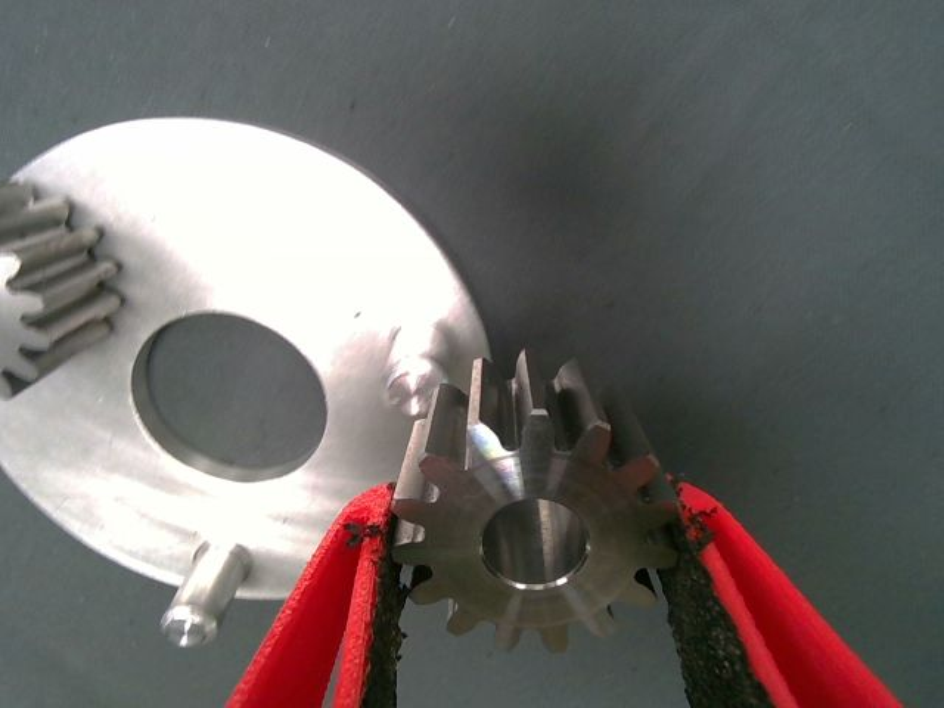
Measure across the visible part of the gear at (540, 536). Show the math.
Physical size ≈ 4.3 cm
Opposite edges: (432, 407), (614, 624)
Apparent size = √((614 − 432)² + (624 − 407)²) = 283 px
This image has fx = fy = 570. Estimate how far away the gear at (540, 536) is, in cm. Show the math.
Distance from the camera = focal length × physical size / apparent size = 570 × 4.3 / 283 = 8.7 cm
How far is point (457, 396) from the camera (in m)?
0.097
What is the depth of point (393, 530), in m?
0.082
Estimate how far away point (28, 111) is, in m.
0.124
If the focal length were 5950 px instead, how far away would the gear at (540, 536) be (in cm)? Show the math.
Distance from the camera = focal length × physical size / apparent size = 5950 × 4.3 / 283 = 90.4 cm
